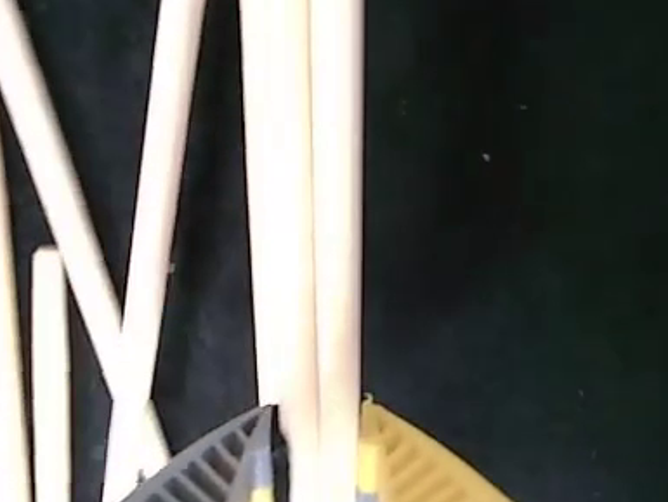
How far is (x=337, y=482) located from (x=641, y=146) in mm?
73

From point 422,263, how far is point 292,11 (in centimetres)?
4.8

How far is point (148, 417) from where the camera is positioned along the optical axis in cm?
14.9

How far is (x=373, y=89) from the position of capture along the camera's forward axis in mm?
129

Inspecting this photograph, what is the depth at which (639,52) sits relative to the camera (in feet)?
0.403

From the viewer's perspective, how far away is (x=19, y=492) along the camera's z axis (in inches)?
6.17

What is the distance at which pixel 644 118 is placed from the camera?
4.95 inches

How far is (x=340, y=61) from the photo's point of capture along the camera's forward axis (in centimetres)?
11.3

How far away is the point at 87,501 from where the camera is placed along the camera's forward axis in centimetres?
15.9

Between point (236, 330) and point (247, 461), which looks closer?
point (247, 461)

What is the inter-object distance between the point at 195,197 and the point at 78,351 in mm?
39

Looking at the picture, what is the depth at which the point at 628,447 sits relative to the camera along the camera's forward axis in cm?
14.3

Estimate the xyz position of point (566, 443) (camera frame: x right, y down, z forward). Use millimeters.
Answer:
(43, 36, 144)

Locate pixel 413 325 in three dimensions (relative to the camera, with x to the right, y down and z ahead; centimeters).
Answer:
(1.4, 1.3, 14.0)

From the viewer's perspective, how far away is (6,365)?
0.148m

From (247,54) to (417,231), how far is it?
0.040m

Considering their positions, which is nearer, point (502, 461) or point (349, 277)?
point (349, 277)

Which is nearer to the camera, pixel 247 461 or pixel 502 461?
pixel 247 461

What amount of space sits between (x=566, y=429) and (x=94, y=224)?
93 mm

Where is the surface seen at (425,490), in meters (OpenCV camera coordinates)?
(0.012, 0.032, 0.105)

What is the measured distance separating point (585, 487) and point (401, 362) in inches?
1.68
